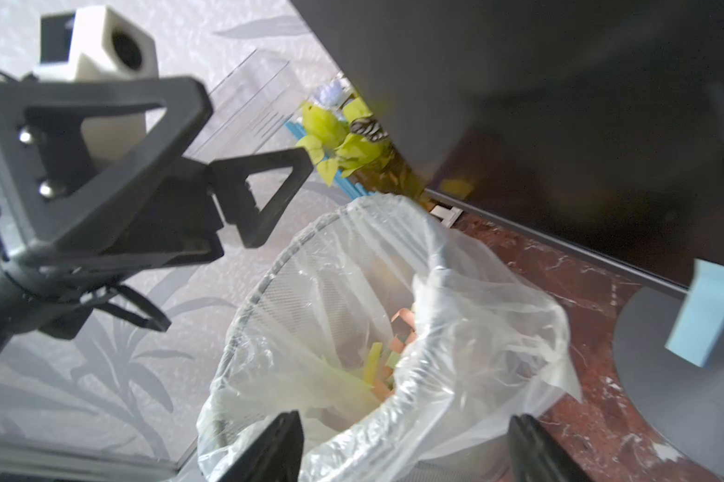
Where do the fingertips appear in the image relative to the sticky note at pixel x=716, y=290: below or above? In the image, the fingertips are below the sticky note at pixel x=716, y=290.
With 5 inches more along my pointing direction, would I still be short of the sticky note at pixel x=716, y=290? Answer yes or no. no
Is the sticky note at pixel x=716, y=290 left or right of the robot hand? Easy: right.
